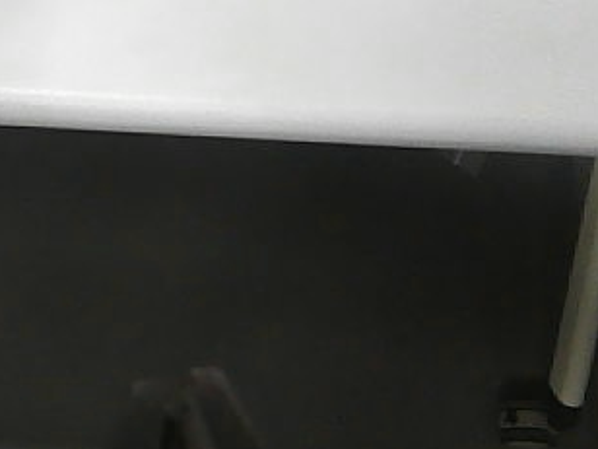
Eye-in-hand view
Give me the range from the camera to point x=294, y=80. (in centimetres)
41.2cm

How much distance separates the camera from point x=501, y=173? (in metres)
1.212m

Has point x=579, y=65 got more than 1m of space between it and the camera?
No

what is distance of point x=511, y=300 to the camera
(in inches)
45.5in

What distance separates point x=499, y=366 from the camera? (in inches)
44.4in

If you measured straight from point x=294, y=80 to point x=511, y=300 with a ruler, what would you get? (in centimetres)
79.7cm

